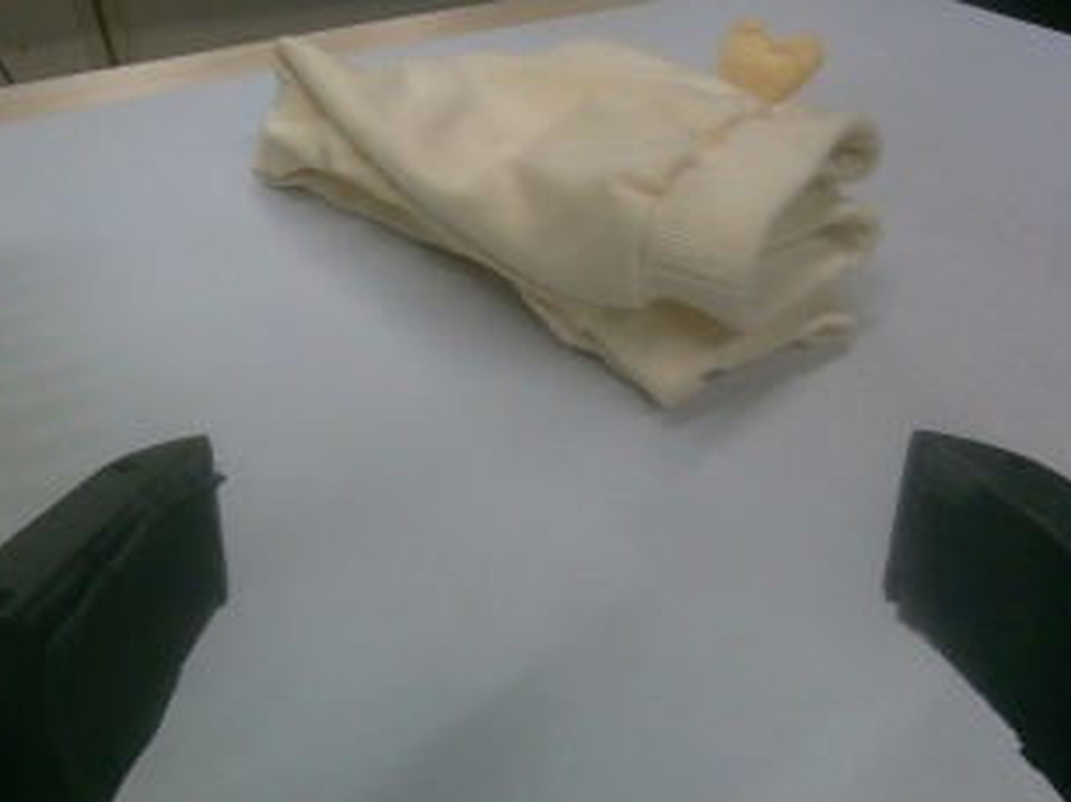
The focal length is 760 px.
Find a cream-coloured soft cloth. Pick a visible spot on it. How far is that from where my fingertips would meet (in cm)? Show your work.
Where the fingertips would meet: pixel (544, 470), depth ≈ 11.4 cm
Cream-coloured soft cloth: pixel (575, 162), depth ≈ 20.0 cm
Ahead = object depth - fingertip depth = 20.0 - 11.4 = 8.6 cm
Right of the fingertips ≈ 1.6 cm
Down from the fingertips ≈ -7.5 cm
Distance = √(ahead² + right² + down²) = √(8.6² + 1.6² + (-7.5)²) = 11.5 cm
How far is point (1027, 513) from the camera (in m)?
0.074
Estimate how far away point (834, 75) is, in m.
0.399
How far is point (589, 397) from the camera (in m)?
0.217
